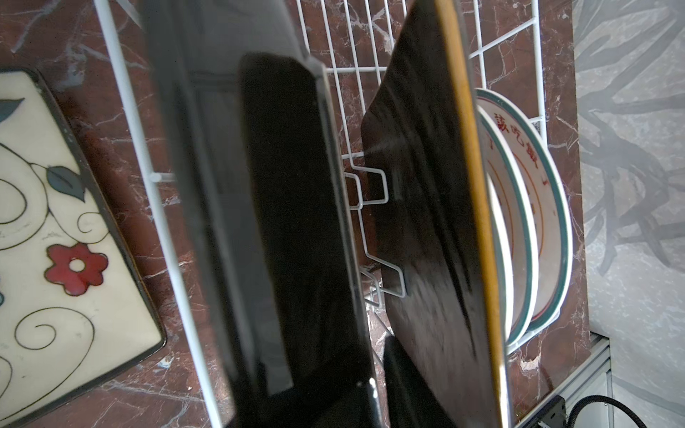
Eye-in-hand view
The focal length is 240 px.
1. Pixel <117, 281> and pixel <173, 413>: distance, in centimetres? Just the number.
12.7
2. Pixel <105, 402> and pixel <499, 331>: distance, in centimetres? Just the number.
29.9
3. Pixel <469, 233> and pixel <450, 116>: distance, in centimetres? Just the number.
3.0
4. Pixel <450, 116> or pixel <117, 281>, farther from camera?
pixel <117, 281>
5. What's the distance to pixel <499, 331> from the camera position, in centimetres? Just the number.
6.3
